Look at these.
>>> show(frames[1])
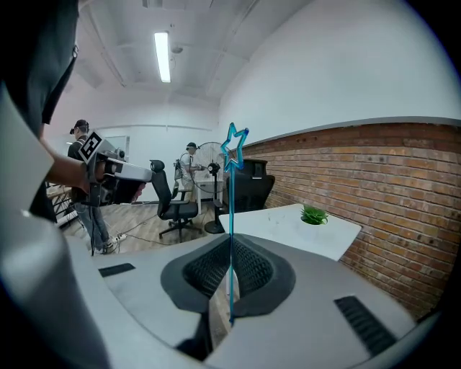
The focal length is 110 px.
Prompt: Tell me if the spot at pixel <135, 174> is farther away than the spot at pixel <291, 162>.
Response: No.

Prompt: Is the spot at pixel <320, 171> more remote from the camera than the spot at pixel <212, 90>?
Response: No.

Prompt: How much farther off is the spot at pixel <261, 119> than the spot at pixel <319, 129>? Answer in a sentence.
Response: The spot at pixel <261, 119> sits 22.9 inches further back.

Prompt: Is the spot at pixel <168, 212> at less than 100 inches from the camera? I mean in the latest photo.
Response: Yes.

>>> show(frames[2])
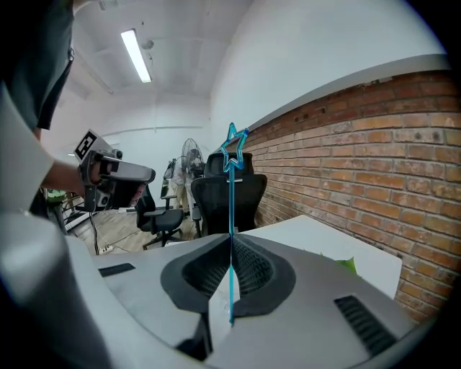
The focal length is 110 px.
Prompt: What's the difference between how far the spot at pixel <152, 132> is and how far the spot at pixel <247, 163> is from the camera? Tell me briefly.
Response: Around 63.8 inches, I think.

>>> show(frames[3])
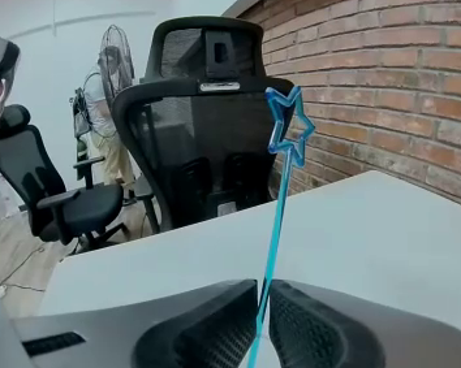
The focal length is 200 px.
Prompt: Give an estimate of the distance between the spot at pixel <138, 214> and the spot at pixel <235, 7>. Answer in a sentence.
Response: It's about 72.1 inches.

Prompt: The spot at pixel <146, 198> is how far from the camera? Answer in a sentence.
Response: That's 31.6 inches.

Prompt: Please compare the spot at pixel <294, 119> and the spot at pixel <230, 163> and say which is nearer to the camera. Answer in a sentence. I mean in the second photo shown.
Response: The spot at pixel <230, 163> is nearer the lens.

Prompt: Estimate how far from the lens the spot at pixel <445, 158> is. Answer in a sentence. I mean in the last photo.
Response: It's roughly 12.3 inches from the lens.

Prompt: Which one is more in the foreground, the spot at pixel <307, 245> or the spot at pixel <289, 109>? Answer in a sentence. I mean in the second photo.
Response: The spot at pixel <307, 245> is in front.

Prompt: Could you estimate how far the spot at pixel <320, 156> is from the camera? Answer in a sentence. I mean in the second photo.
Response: I'd say 19.7 inches.

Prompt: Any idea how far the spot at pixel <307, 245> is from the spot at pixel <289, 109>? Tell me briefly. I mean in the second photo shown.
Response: roughly 30.0 inches

